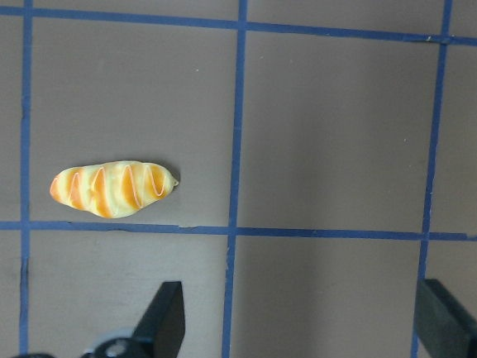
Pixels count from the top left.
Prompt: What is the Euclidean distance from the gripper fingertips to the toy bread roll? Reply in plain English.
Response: About 31.8cm straight-line.

